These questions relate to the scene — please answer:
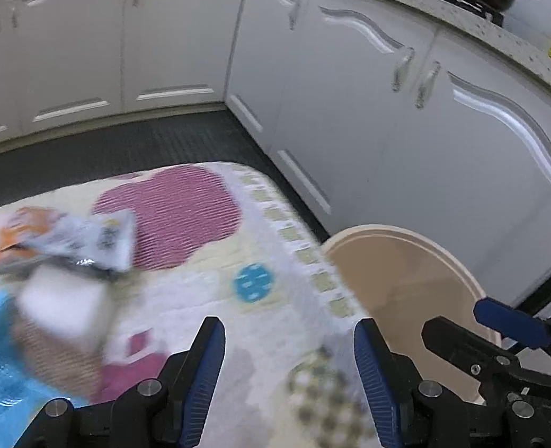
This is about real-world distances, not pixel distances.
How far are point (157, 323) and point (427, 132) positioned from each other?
603 mm

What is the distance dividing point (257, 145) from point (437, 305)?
1.025m

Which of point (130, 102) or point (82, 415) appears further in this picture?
point (130, 102)

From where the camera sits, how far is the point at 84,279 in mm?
178

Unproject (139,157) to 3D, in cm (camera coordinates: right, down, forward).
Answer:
(-50.6, -25.2, 112.8)

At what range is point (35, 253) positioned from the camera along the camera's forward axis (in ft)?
0.521

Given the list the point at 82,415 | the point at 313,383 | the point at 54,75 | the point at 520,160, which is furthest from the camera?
the point at 54,75

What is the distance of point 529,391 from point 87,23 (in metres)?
1.370

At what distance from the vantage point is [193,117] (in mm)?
1385

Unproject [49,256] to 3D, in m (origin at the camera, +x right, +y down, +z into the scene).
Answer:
(-0.139, 0.017, 0.165)

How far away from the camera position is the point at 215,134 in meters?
1.312

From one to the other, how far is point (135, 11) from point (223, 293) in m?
1.206

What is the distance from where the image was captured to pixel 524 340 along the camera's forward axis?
152mm

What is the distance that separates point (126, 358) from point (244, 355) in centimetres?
7.7

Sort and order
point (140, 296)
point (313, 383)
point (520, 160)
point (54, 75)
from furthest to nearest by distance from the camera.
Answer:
point (54, 75)
point (520, 160)
point (140, 296)
point (313, 383)

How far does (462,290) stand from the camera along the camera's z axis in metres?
0.397

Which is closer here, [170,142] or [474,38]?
[474,38]

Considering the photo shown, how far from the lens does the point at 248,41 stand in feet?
3.727

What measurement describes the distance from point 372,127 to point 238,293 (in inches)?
24.35

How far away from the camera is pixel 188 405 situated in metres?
0.073

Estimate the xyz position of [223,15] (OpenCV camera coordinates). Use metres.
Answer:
(-0.217, -0.846, 1.117)

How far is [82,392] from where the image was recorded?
154 millimetres

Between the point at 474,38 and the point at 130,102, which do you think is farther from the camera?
the point at 130,102
